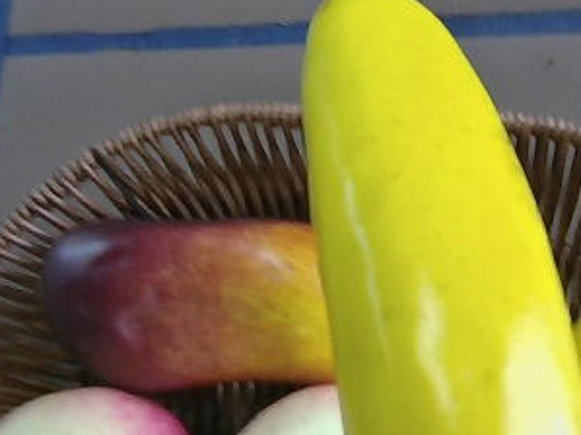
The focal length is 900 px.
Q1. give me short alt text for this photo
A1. Fake-looking fruit in a basket

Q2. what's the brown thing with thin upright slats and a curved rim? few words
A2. a wicker basket

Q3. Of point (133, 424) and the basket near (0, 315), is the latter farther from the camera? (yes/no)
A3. Yes

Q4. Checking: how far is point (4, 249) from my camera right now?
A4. About 0.341 metres

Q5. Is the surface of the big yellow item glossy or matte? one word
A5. Glossy

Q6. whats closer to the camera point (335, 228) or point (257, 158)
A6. Point (335, 228)

